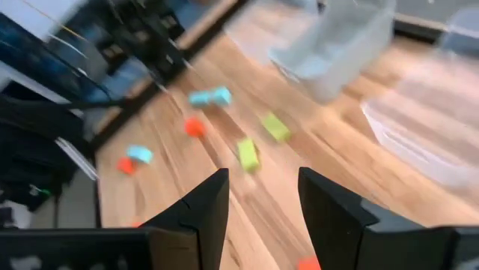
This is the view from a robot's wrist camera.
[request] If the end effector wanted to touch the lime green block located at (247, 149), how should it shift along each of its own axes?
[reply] 0.6cm to the left, 13.2cm down, 32.8cm forward.
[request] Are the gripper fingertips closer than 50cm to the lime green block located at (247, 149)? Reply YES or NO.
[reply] YES.
